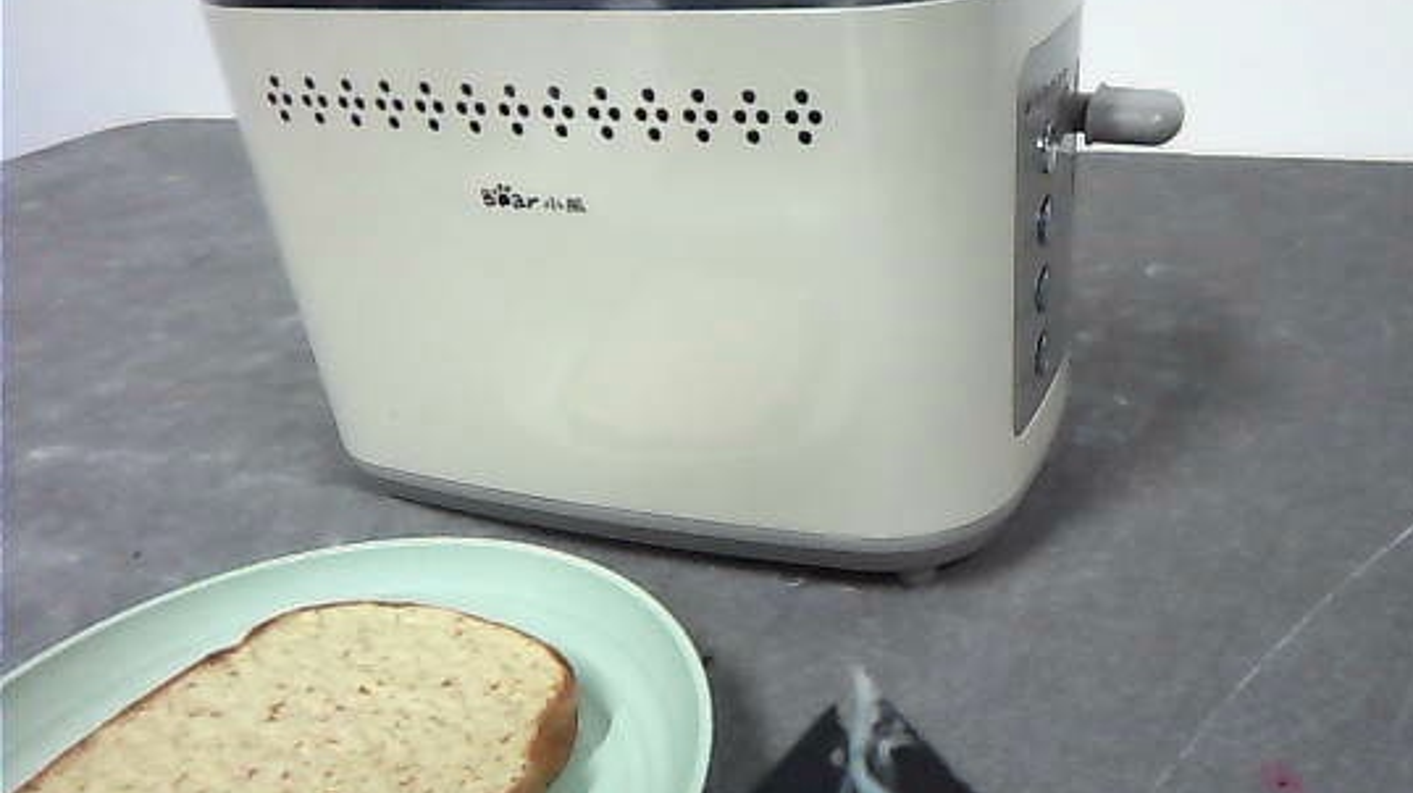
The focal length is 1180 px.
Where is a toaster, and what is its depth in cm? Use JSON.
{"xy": [673, 219], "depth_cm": 31.1}
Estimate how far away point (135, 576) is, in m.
0.396
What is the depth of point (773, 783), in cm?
10.7
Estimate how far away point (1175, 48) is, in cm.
71.1
